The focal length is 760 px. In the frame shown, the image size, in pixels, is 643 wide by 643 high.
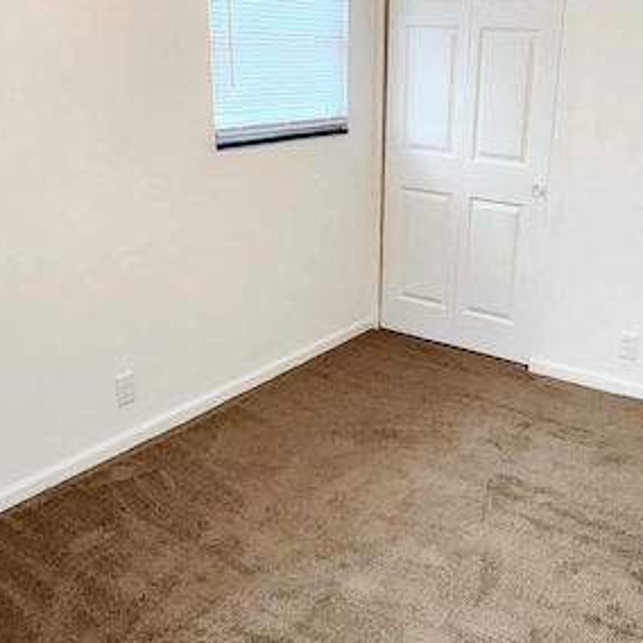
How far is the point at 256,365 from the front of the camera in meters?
3.59

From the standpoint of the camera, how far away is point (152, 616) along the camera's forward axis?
7.15ft

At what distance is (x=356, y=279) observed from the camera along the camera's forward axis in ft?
13.4

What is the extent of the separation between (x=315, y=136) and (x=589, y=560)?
86.0 inches

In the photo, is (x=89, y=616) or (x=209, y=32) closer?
(x=89, y=616)

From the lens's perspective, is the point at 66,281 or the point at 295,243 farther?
the point at 295,243

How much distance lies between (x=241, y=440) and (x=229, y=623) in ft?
3.40

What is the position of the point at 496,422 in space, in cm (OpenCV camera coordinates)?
(77, 43, 321)

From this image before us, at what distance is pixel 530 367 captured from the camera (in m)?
3.70

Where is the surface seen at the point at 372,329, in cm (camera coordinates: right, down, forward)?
(31, 4, 427)

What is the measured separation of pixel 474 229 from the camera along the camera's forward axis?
3758 millimetres

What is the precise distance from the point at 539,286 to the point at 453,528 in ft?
4.95

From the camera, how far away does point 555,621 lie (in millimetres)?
2088

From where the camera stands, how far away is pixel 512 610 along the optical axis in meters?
2.14

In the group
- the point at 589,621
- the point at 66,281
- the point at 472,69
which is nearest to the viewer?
the point at 589,621

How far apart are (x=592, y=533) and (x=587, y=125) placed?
1.77 metres

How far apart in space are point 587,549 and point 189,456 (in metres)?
1.51

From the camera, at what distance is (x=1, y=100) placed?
2395mm

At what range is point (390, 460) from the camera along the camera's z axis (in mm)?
2936

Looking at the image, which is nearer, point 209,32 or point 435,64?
point 209,32

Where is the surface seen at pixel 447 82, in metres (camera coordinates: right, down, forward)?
(0.62, -1.15, 3.62)

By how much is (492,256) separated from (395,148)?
75 cm

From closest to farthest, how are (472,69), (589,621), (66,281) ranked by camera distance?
(589,621)
(66,281)
(472,69)
